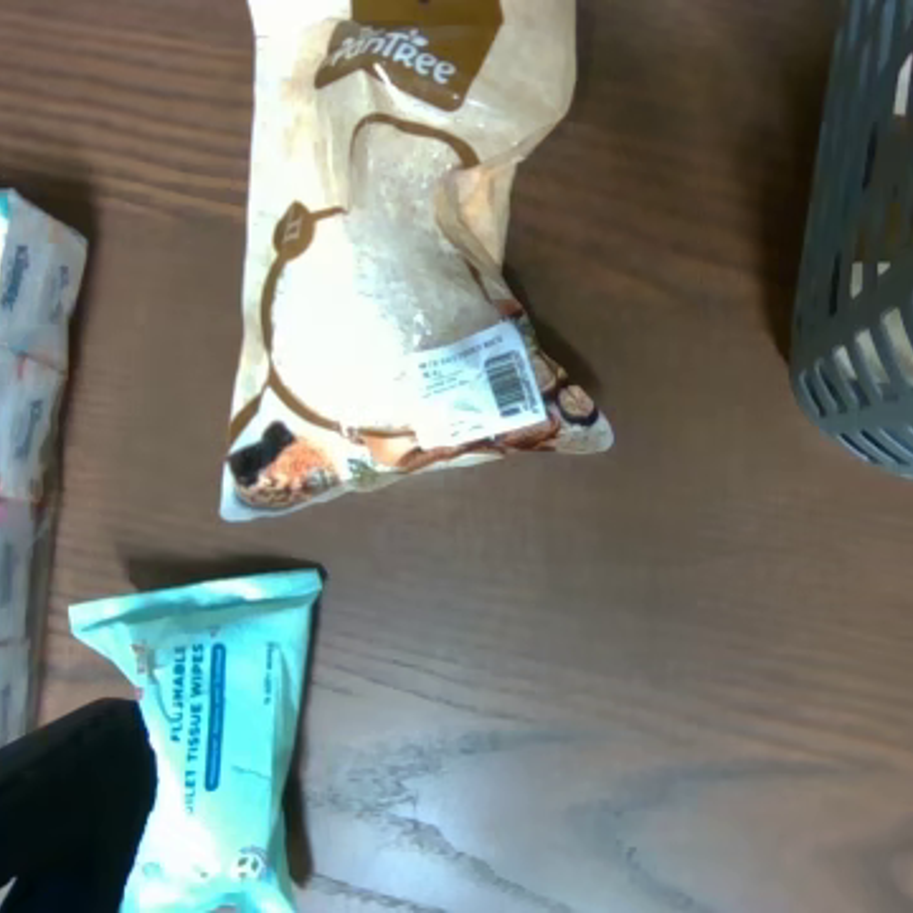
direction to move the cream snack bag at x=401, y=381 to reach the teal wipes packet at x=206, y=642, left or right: left
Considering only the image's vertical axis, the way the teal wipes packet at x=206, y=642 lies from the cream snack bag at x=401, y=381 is down.
